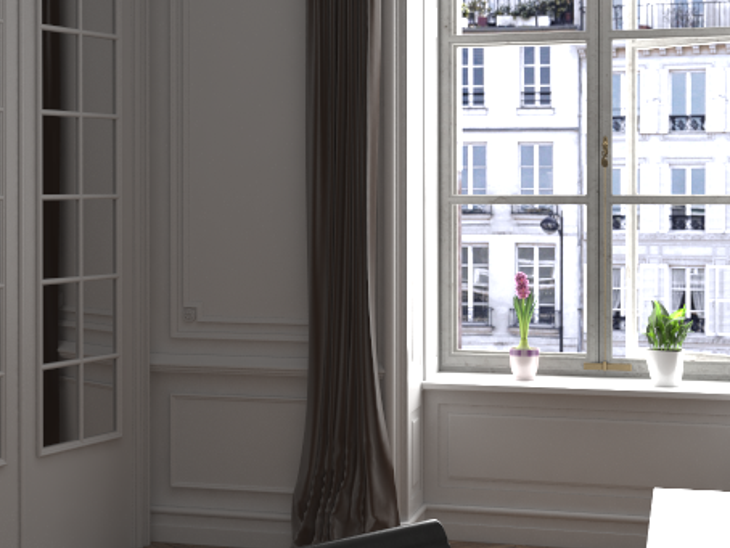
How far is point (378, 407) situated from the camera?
19.3 ft

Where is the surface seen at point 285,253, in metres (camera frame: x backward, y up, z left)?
(-6.04, 0.09, 0.34)

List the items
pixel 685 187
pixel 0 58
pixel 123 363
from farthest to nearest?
pixel 685 187, pixel 123 363, pixel 0 58

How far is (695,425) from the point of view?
19.9ft

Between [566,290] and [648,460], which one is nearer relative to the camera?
[648,460]

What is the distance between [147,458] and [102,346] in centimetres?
58

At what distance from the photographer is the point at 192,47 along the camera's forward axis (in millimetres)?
6083

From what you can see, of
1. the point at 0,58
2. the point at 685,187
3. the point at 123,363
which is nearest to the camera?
the point at 0,58

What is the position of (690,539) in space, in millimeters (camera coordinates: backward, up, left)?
(-3272, -592, -728)

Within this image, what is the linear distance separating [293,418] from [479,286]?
3506 mm

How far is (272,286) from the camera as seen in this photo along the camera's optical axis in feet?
19.9

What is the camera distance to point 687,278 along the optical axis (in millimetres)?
9151

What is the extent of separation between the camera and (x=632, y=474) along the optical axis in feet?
20.1

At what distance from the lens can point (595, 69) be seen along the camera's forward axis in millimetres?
6361

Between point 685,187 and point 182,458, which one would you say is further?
point 685,187

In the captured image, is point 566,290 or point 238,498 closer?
point 238,498

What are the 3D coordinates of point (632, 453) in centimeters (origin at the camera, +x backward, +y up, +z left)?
(-612, -76, -113)

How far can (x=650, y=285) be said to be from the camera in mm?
9213

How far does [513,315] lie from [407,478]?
3.53 metres

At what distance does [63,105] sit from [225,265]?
102 centimetres

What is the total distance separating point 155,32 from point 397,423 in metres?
1.98

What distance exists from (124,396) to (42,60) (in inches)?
58.0

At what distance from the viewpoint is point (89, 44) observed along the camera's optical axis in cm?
572
